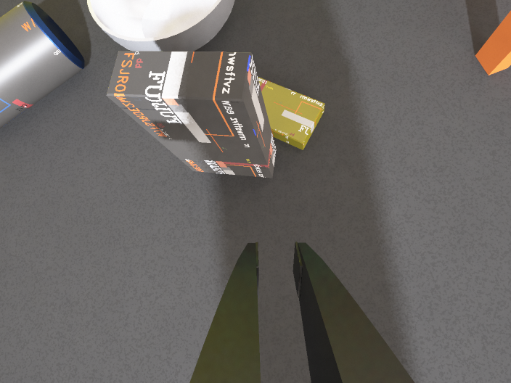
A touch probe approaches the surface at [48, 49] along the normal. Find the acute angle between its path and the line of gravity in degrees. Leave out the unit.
62
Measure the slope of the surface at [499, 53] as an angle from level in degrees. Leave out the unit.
90
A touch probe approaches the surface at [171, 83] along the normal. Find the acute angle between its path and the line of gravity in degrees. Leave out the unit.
0
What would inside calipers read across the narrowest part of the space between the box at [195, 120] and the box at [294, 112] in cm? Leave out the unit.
0.9
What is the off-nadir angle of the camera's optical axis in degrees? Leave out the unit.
16
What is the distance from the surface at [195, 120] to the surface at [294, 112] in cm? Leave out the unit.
11.0
